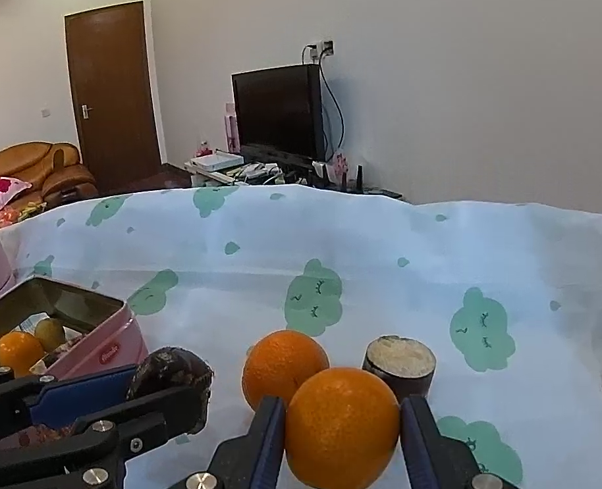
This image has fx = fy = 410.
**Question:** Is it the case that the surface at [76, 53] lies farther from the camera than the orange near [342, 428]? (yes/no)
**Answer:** yes

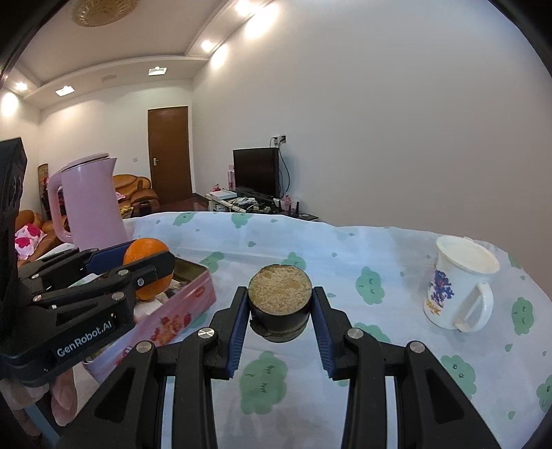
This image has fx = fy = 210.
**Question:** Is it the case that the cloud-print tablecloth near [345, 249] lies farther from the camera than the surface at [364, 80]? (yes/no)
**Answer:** no

